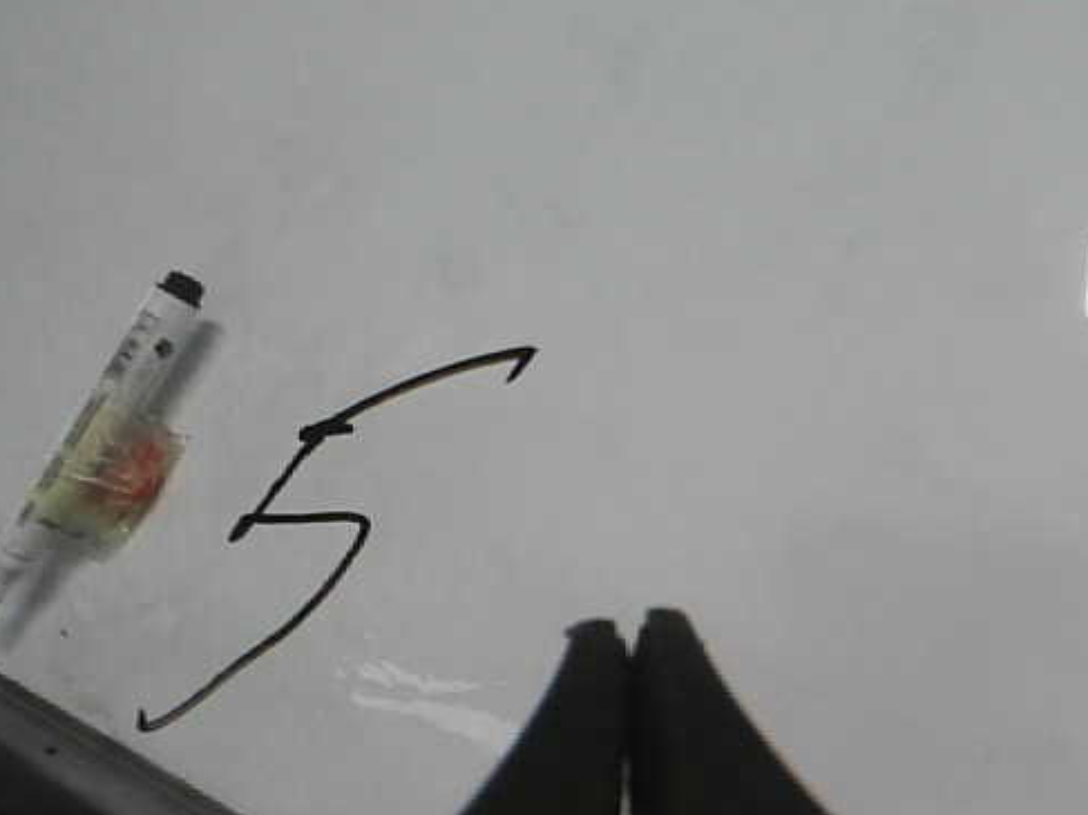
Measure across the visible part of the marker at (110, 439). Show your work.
Real size ~ 11.1 cm
Opposite edges: (31, 571), (202, 288)
Size in pixels = sqrt((202 - 31)**2 + (571 - 288)**2) = 331 px
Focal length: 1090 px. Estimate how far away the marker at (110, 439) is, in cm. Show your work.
Distance from the camera = focal length * real size / size in pixels = 1090 * 11.1 / 331 = 36.6 cm
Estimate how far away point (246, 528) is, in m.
0.35
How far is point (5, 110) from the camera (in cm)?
49.4
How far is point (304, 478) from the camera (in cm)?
34.9
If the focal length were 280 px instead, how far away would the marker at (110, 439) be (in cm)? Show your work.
Distance from the camera = focal length * real size / size in pixels = 280 * 11.1 / 331 = 9.4 cm
